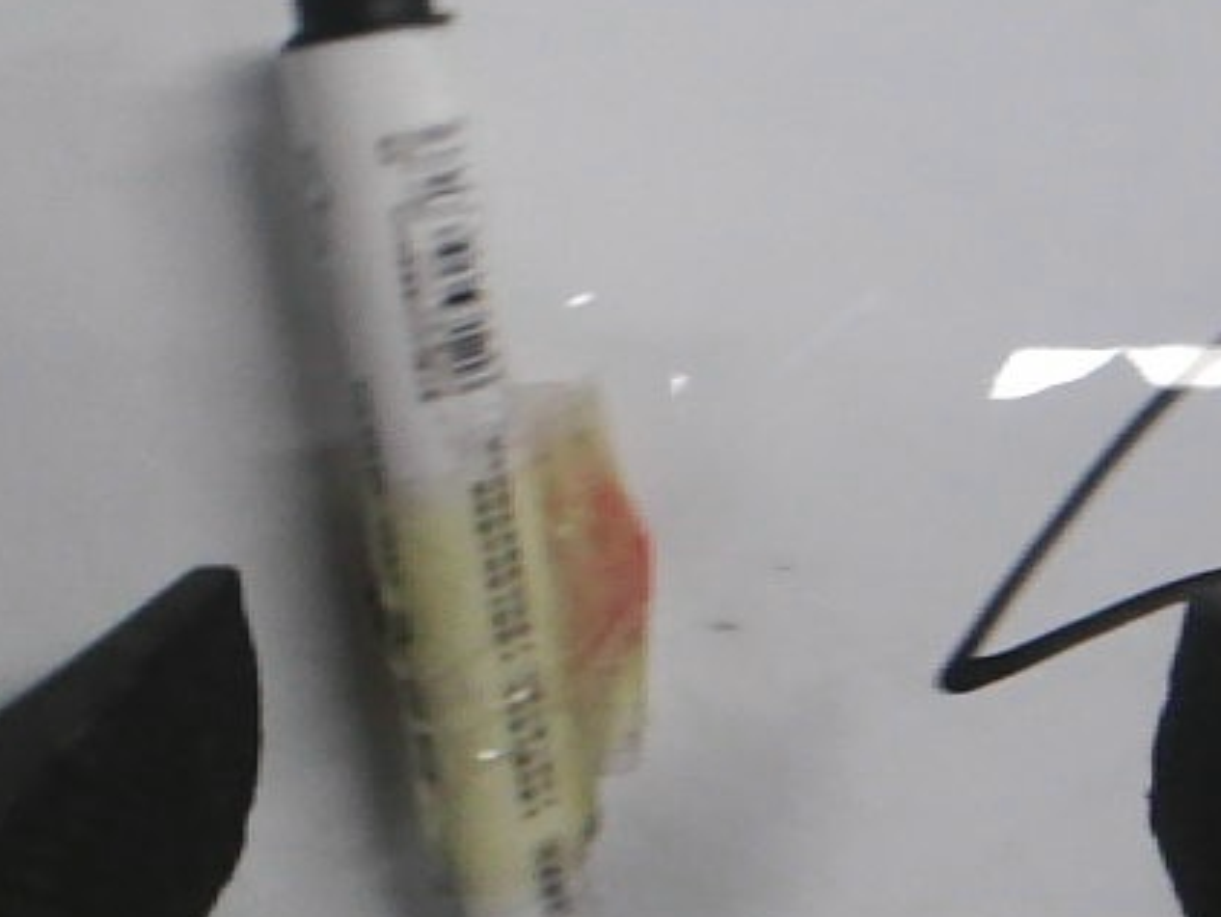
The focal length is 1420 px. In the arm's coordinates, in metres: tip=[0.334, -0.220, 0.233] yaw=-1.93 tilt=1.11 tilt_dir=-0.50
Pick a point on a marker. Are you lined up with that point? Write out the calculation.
Marker: pixel (473, 608)
Where the gripper would land if it went straight down: (576, 869)
Offset right in the image ≈ -0.017 m
Offset up in the image ≈ 0.015 m
Image right, in the arm's axes = (cos(yaw), sin(yaw)) = (cos(-1.93), sin(-1.93)) = (-0.352, -0.936)
Image up, in the arm's axes = (-sin(yaw), cos(yaw)) = (0.936, -0.352)
Move = offset right · image right + offset up · image up = -0.017 · (-0.352, -0.936) + 0.015 · (0.936, -0.352) = (0.020, 0.011) m
Goal = tip + move = (0.334, -0.220) + (0.020, 0.011) = (0.354, -0.209) m
Distance to move = √(0.020² + 0.011²) = 0.023 m
Lined up (within 0.02 m)? 0.023 ≥ 0.02, so no
